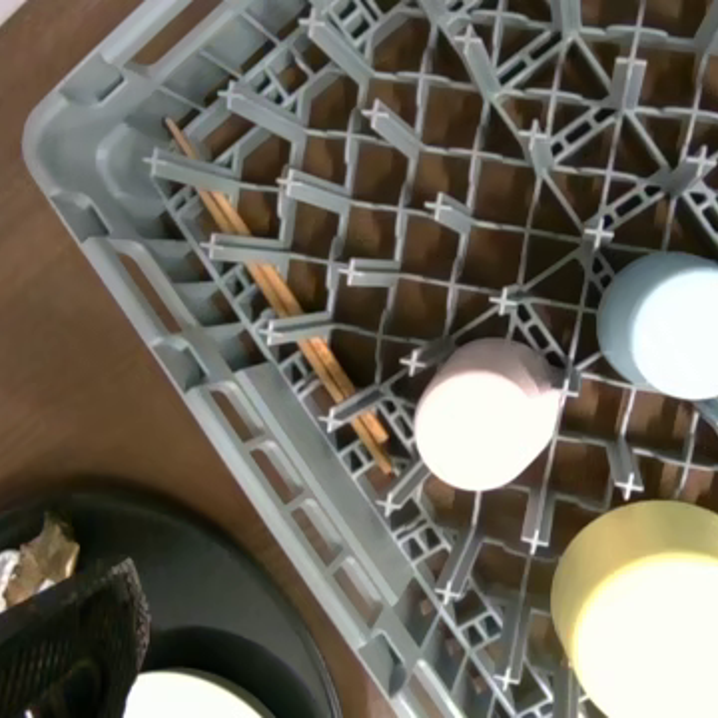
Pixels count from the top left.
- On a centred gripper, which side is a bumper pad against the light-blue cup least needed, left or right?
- left
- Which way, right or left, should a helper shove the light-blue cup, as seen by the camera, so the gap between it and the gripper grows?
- right
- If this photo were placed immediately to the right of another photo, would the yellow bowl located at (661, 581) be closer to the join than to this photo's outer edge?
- no
